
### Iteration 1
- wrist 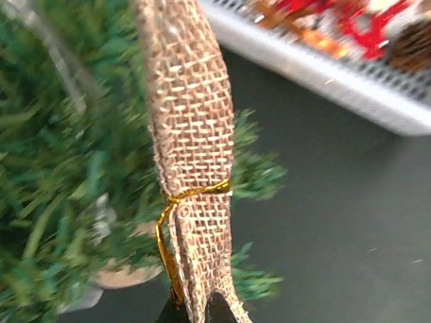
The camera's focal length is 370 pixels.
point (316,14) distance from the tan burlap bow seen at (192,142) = 39.1 cm
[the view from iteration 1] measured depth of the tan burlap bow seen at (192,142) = 7.4 cm

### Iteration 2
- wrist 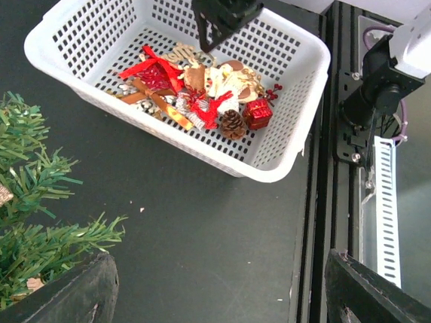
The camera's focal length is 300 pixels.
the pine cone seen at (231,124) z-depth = 43.4 cm
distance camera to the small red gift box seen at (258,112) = 44.9 cm

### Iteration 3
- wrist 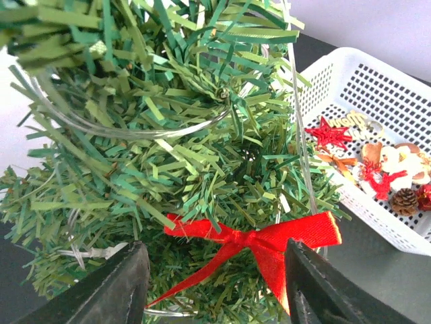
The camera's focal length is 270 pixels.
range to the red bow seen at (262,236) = 10.4 cm
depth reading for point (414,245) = 34.9 cm
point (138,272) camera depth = 8.8 cm

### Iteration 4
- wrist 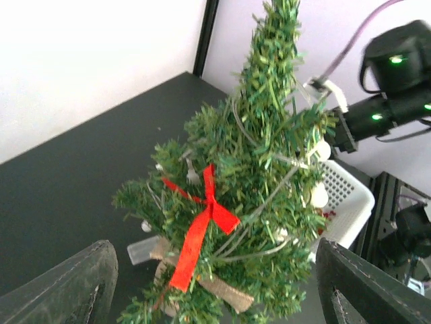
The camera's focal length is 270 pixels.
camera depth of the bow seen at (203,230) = 18.6 cm
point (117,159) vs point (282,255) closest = point (282,255)
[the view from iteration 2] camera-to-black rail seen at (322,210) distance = 45.7 cm
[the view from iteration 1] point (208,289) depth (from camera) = 8.0 cm

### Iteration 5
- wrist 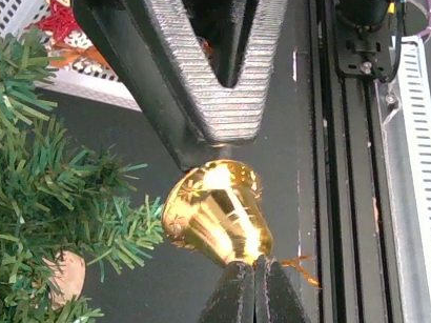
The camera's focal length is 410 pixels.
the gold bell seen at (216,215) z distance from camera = 12.3 cm
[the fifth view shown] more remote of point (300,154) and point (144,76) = point (300,154)
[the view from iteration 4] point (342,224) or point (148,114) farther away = point (148,114)

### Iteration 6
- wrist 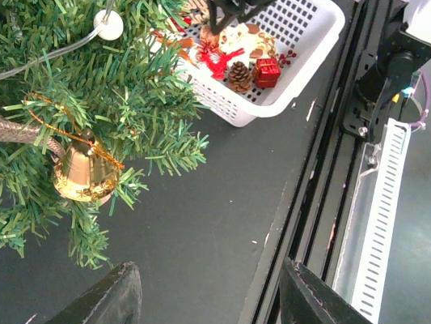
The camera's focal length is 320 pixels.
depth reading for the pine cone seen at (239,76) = 50.6 cm
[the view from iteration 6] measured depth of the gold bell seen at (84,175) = 16.7 cm
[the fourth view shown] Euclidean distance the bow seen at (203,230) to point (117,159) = 49.6 cm
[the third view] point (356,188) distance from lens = 36.1 cm
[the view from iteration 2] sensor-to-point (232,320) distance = 36.8 cm
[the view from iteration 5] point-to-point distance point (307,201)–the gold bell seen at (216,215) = 34.4 cm
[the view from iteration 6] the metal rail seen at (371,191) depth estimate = 48.9 cm
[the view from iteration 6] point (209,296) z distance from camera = 38.3 cm
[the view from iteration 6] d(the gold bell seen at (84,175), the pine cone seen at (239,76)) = 38.3 cm
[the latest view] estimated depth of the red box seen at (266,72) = 50.2 cm
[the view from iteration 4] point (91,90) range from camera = 63.4 cm
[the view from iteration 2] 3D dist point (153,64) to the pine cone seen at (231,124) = 16.6 cm
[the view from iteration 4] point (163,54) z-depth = 78.9 cm
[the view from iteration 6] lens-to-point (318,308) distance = 6.7 cm
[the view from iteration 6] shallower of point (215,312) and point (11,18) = point (11,18)
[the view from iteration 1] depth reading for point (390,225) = 36.8 cm
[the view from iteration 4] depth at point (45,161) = 57.0 cm
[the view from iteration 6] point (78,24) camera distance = 18.8 cm
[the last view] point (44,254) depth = 36.8 cm
